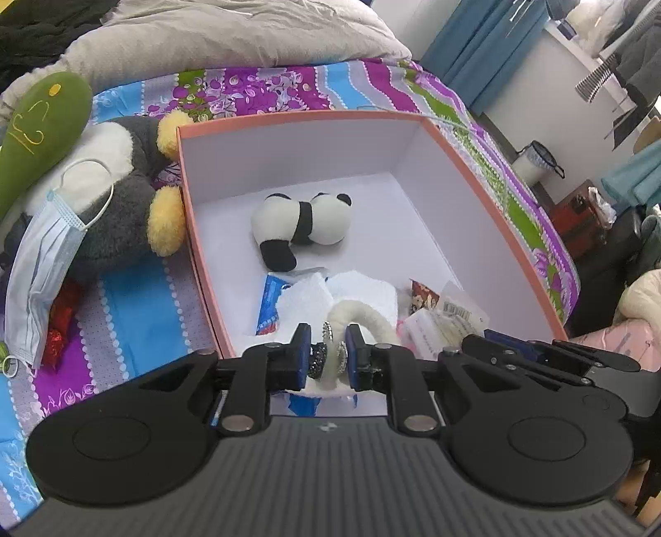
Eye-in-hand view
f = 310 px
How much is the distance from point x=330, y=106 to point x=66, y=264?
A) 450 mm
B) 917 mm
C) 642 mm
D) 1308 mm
A) 450 mm

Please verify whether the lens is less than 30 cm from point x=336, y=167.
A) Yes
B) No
B) No

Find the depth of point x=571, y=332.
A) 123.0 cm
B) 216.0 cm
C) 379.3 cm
A) 123.0 cm

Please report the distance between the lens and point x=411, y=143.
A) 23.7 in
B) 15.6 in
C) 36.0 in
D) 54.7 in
B) 15.6 in

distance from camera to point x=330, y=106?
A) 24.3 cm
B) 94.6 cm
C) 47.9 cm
C) 47.9 cm

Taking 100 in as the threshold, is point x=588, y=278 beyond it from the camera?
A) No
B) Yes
A) No

